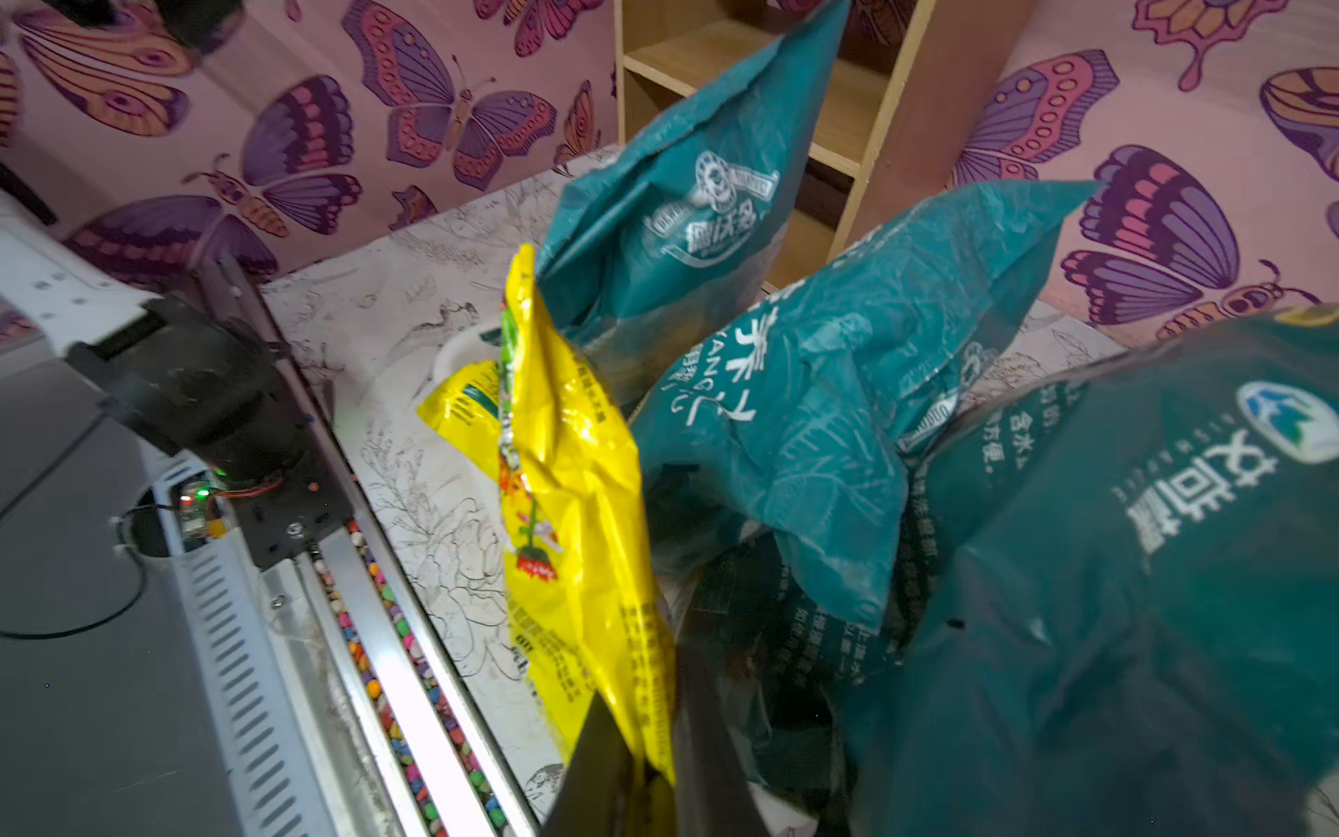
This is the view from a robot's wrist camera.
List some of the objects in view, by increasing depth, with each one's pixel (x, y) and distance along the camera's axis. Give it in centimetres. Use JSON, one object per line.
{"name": "teal plastic bag", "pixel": [800, 418], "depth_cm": 12.9}
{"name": "teal plastic bag", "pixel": [644, 256], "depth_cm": 21.4}

